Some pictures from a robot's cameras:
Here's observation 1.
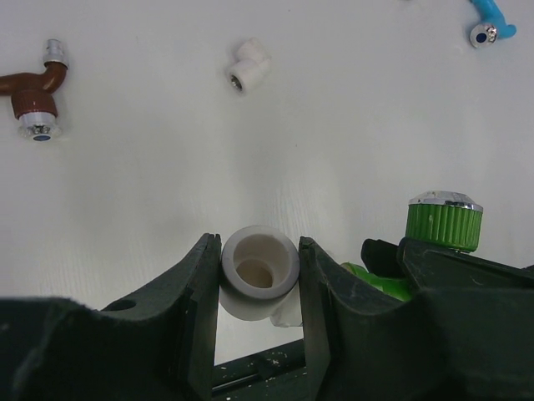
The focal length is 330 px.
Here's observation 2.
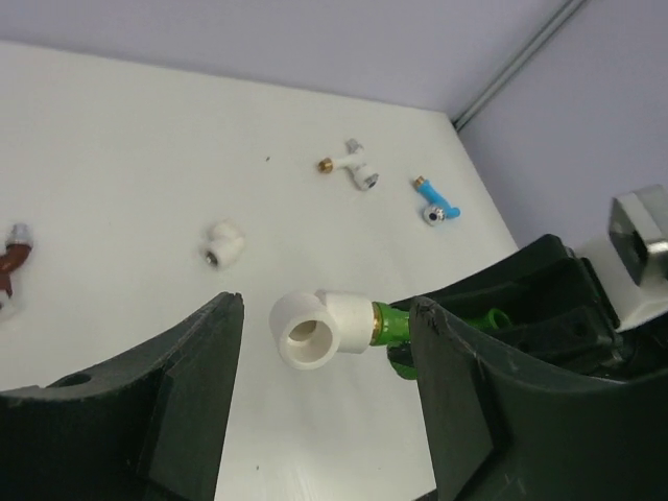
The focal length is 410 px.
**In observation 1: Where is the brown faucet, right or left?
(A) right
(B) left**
B

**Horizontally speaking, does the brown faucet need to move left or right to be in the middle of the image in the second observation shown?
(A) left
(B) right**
B

